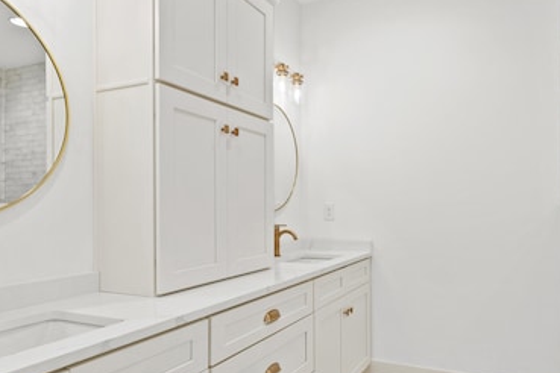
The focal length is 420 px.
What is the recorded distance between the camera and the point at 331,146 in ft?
9.88

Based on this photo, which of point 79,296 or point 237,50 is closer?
point 79,296

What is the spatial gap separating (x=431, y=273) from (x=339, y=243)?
0.66m

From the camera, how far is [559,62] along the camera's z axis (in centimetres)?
232

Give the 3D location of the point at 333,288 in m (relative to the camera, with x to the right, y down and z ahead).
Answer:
(0.29, 0.55, 2.19)

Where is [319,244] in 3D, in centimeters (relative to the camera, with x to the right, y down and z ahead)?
(30, 42, 298)

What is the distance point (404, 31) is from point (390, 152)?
82 centimetres

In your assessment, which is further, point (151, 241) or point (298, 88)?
point (298, 88)

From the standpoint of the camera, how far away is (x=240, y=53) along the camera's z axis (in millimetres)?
1951

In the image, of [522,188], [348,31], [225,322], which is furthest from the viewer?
[348,31]

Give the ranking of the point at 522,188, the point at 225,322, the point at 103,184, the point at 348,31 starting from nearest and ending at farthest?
the point at 225,322 < the point at 103,184 < the point at 522,188 < the point at 348,31

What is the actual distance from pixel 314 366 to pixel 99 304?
102 centimetres

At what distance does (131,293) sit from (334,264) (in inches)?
40.7

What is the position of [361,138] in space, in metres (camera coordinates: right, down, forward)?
(0.59, -0.33, 2.90)

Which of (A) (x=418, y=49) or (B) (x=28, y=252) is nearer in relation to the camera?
(B) (x=28, y=252)

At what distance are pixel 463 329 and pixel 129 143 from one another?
218 cm

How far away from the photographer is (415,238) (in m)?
2.67

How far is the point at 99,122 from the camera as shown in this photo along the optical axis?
1697mm

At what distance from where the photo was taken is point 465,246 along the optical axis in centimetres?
251

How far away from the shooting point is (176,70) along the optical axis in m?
1.61

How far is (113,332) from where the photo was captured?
1.09 meters

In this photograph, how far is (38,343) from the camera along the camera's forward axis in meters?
1.36

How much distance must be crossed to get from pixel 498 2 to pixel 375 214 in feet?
5.05
